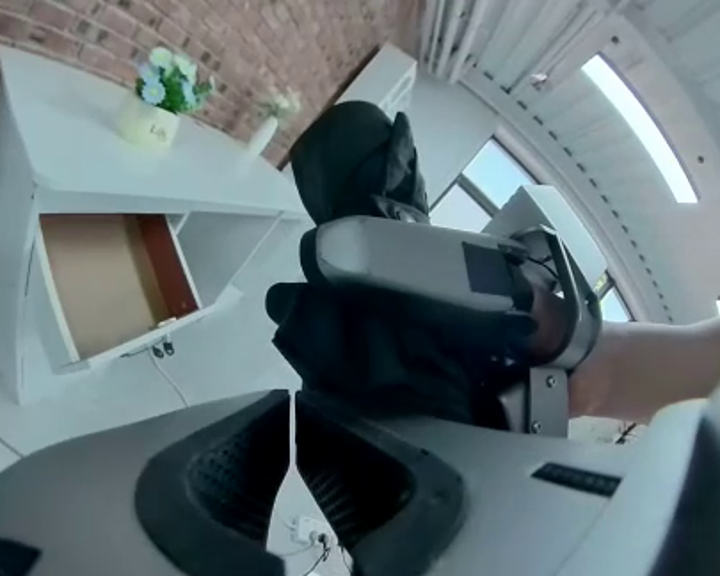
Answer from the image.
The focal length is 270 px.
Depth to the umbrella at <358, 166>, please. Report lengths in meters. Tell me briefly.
0.143 m.
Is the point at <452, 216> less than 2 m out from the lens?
No.
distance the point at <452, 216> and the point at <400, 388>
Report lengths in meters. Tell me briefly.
About 3.704 m, straight-line.
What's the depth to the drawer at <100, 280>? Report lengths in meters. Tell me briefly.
It's roughly 0.366 m from the lens.
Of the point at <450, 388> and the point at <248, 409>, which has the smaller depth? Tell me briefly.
That's the point at <248, 409>.
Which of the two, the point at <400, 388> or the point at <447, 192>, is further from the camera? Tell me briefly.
The point at <447, 192>, by depth.
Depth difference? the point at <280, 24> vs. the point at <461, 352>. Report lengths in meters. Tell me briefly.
Approximately 0.688 m.
